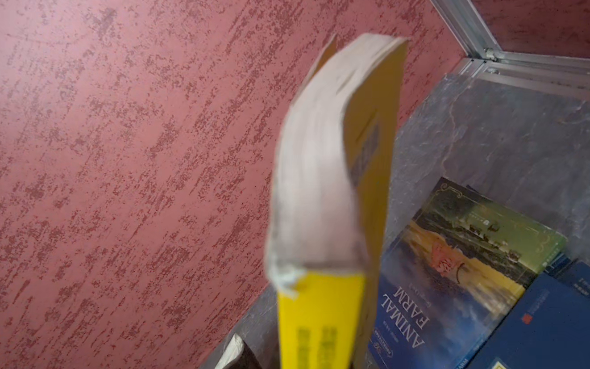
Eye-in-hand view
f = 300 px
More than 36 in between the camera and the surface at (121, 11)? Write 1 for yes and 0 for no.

0

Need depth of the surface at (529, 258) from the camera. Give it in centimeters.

26.7 cm

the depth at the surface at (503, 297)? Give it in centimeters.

26.8 cm

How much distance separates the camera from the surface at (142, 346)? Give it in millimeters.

678 mm

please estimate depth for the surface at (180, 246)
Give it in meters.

0.590 m

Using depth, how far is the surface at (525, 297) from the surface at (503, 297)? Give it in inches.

0.7 in

